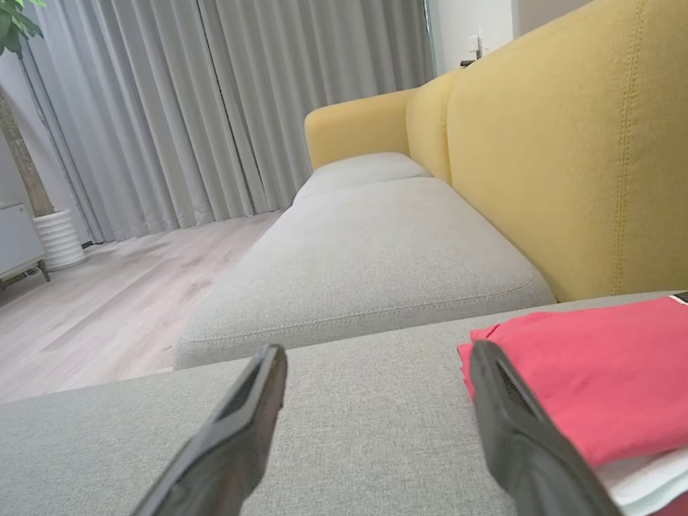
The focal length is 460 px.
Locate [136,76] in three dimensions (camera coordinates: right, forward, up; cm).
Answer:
(-151.1, 360.2, 131.3)

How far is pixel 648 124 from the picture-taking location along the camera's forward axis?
50.3 centimetres

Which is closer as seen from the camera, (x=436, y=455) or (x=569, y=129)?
(x=436, y=455)

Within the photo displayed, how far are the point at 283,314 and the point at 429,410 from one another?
1.207 feet

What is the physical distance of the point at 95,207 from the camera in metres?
3.85

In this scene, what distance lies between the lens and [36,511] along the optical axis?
0.28 metres

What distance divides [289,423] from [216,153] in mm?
3652

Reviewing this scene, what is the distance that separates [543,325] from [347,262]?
0.47 m

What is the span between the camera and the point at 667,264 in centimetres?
53.6

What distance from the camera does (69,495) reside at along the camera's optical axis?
0.28m

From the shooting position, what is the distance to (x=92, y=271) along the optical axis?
9.563 feet

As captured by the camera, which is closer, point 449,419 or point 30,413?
point 449,419

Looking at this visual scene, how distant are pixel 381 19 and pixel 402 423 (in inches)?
142.63

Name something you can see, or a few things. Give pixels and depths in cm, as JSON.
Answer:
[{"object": "yellow backrest", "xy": [648, 126], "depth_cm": 50.3}]

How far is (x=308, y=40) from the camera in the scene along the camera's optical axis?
11.454 feet

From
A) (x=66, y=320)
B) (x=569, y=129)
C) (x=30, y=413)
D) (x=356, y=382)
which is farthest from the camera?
(x=66, y=320)

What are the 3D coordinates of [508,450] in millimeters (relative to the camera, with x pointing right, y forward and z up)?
(29, 76, -34)

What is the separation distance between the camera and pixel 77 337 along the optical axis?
1.79 metres
